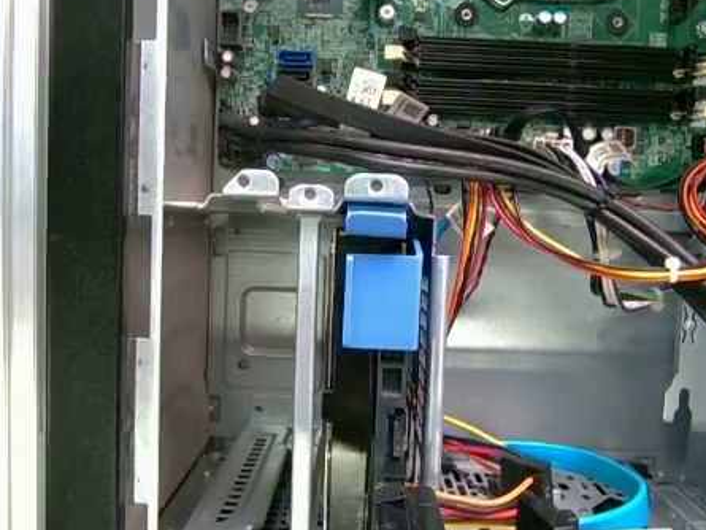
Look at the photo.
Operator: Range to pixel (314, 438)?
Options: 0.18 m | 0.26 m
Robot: 0.18 m
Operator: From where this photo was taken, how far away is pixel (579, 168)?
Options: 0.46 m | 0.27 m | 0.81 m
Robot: 0.27 m
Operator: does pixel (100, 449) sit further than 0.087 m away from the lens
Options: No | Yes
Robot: Yes
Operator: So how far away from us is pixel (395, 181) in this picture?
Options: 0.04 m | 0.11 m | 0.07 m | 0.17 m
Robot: 0.17 m
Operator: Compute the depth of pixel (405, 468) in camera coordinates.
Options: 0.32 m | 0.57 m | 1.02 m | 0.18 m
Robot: 0.18 m
